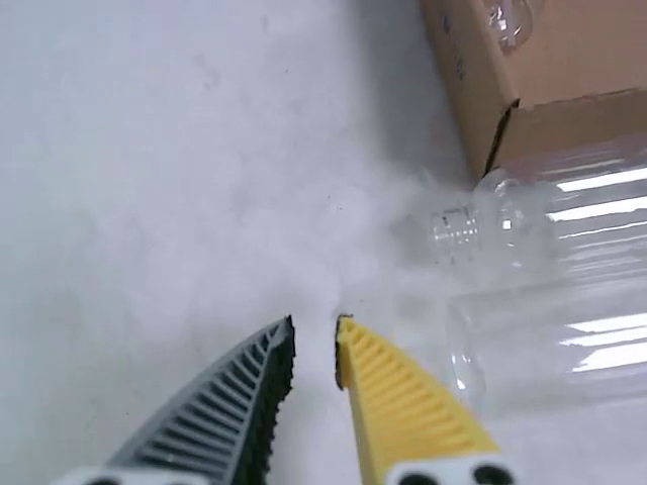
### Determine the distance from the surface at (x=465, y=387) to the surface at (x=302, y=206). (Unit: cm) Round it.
9 centimetres

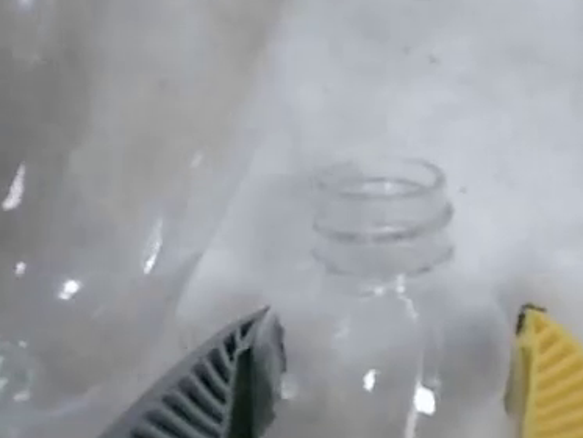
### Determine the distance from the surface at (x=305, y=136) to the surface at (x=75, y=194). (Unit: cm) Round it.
4 centimetres

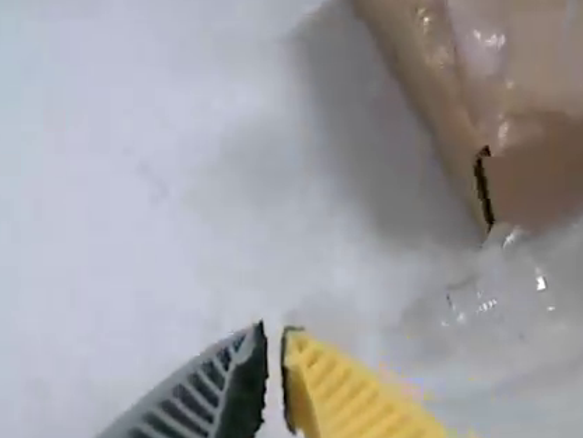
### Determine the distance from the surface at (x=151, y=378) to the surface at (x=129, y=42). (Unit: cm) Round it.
18 centimetres

